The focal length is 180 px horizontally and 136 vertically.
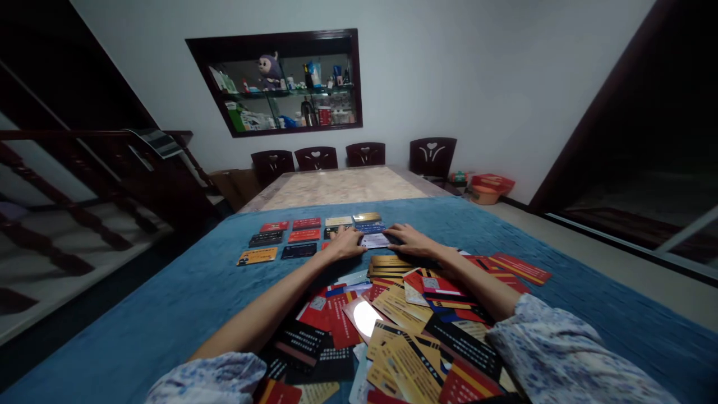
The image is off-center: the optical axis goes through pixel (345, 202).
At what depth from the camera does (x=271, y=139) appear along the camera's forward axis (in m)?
1.853

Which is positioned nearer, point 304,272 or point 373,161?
point 304,272

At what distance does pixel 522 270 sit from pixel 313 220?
1.704 ft

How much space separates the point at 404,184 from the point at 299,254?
71.2cm

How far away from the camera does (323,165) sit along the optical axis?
73.52 inches

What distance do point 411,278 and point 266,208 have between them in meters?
0.663

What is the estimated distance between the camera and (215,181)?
2.050 metres

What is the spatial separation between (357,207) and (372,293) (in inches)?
16.45

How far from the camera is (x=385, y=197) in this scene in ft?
2.518

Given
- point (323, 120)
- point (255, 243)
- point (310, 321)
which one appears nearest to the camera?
point (310, 321)

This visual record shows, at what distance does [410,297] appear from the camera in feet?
0.972

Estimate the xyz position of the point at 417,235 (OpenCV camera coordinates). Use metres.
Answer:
(0.155, 0.095, 0.382)

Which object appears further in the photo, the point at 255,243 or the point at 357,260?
the point at 255,243

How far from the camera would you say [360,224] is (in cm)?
54.4

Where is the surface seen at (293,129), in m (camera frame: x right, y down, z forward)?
(-0.550, -1.012, 1.839)

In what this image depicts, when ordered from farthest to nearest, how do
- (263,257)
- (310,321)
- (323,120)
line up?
(323,120) > (263,257) > (310,321)

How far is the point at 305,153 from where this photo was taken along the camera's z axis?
5.949 ft

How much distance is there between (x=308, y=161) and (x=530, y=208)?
2.389m

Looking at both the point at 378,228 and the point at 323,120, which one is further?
the point at 323,120

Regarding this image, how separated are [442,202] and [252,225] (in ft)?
2.275

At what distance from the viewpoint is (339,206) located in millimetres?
694

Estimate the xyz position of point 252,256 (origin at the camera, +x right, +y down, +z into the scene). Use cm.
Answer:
(-23.6, 18.2, 44.4)

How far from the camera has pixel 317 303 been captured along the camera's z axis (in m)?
0.307
